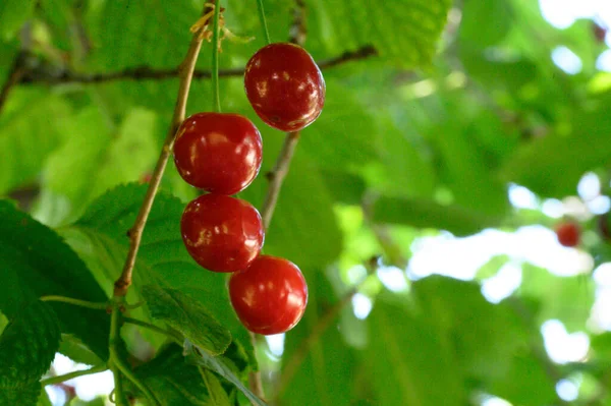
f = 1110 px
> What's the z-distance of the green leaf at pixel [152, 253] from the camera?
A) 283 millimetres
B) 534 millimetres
A
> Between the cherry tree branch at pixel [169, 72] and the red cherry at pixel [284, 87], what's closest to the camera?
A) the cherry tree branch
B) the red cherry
B
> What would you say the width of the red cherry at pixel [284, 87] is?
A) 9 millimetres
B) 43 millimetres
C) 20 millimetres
C
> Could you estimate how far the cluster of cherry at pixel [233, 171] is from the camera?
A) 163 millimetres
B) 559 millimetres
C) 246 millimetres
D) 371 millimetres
C
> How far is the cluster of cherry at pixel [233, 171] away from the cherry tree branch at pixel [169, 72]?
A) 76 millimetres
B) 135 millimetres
B
